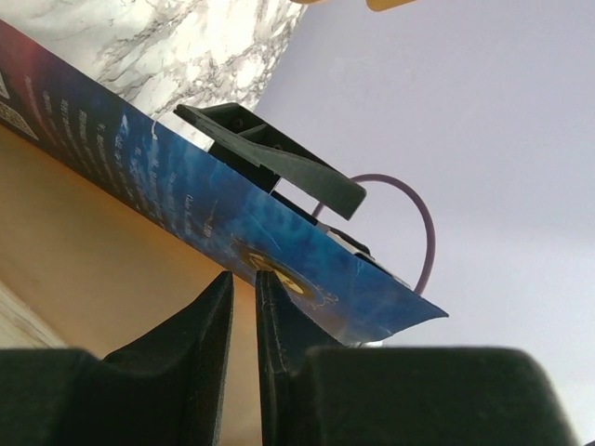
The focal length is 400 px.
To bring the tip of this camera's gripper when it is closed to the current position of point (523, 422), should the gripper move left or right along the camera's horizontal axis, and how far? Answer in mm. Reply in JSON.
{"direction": "right", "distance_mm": 37}

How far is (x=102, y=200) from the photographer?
0.170m

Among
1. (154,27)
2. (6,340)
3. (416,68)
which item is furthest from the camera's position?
(416,68)

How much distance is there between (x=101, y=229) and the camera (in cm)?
15.7

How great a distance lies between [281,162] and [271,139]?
3.7 cm

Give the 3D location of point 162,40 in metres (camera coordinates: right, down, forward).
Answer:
(-0.106, -0.142, 0.306)

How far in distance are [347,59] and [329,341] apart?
0.693 metres

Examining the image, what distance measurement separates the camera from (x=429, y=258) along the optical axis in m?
0.815

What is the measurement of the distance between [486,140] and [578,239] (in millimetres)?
236

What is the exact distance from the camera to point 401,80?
697mm

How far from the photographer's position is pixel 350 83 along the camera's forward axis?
0.717 meters

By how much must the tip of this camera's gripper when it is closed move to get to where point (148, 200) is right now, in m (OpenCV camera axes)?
(-0.040, -0.029, 0.009)

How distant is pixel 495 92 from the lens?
0.672 meters

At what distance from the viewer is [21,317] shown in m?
0.118

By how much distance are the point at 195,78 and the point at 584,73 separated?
582 mm

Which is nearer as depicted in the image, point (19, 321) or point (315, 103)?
point (19, 321)

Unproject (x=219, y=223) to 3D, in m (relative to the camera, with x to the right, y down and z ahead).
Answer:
(-0.028, 0.000, 0.143)

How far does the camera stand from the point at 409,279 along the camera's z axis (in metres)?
0.844

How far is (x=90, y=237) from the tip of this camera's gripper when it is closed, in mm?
64

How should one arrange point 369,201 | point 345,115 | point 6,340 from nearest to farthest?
point 6,340 → point 345,115 → point 369,201

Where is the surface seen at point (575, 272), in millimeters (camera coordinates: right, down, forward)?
(493, 89, 754)

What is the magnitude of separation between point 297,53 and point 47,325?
68.3 centimetres

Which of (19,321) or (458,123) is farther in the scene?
(458,123)

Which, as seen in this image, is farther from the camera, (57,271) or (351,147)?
(351,147)

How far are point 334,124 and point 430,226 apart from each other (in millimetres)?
267

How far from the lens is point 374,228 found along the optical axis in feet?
2.685

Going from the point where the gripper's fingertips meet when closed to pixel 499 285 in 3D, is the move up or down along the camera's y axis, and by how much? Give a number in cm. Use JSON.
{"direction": "down", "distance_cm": 10.0}
